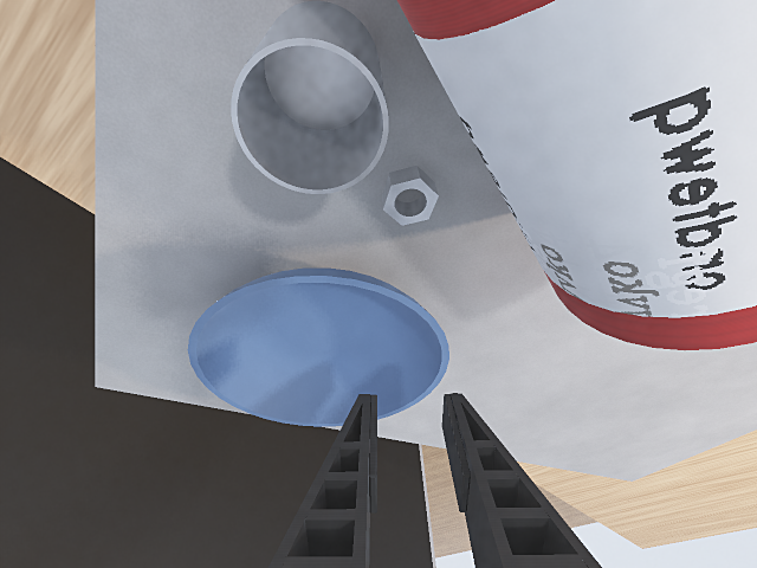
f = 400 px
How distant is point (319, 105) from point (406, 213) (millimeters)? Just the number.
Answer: 43
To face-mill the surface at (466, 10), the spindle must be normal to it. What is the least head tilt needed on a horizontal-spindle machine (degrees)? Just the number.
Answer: 39
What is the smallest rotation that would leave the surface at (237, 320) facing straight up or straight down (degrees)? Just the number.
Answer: 42
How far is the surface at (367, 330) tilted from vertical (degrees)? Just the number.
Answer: 90
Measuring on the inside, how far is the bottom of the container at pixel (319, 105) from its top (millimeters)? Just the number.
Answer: 32
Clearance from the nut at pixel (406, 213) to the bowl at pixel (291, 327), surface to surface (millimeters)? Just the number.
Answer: 20
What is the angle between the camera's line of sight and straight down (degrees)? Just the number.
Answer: 45
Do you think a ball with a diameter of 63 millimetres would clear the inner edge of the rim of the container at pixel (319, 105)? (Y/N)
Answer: N
